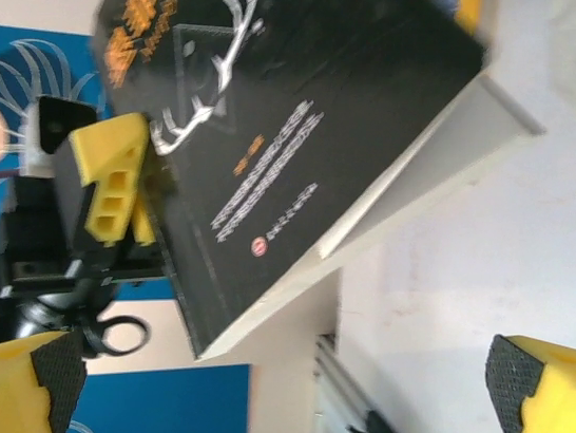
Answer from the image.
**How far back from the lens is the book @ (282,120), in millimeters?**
129 millimeters

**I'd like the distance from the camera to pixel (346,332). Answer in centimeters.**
66.0 centimeters

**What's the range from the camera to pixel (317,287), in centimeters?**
75.6 centimeters

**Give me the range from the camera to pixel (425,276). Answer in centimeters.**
45.9 centimeters

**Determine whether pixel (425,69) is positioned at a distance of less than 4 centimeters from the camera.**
No

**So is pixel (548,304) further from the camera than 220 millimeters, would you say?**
Yes

